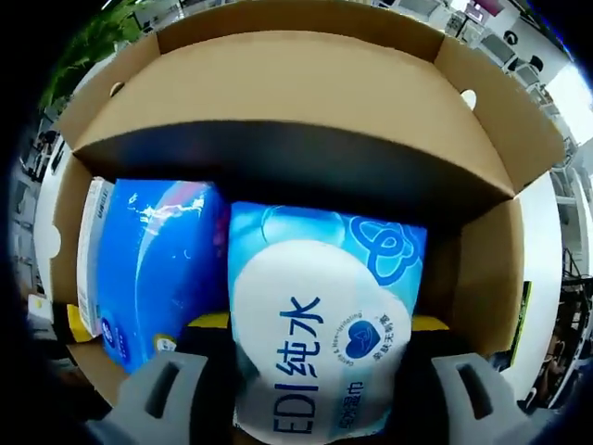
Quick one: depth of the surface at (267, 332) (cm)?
Its depth is about 7.1 centimeters.
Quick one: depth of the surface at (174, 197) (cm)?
Its depth is about 8.6 centimeters.
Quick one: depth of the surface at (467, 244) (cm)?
Its depth is about 8.0 centimeters.
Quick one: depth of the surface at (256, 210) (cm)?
Its depth is about 8.2 centimeters.
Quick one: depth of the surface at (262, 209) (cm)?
Its depth is about 8.2 centimeters.
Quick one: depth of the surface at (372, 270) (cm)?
Its depth is about 7.8 centimeters.
